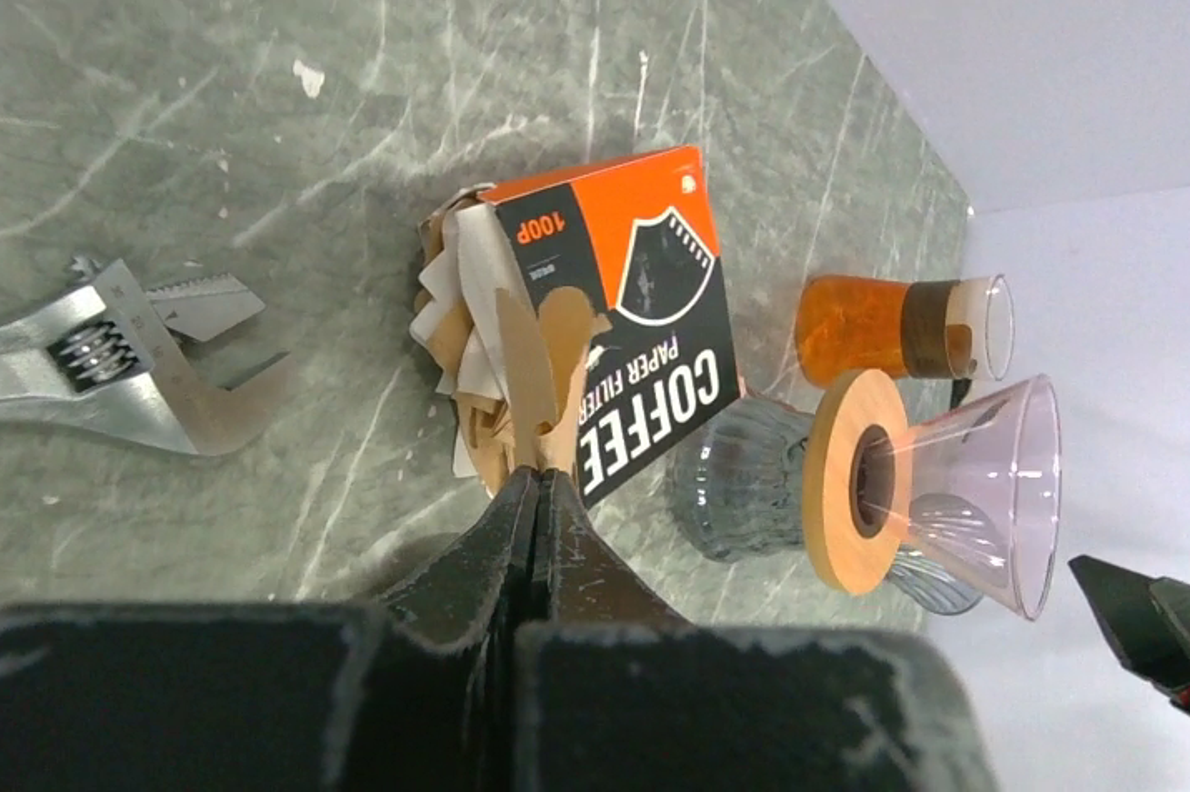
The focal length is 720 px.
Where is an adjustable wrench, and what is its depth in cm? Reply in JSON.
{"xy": [84, 366], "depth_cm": 20.5}
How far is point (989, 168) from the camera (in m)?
0.78
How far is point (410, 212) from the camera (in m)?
0.30
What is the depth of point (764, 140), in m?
0.50
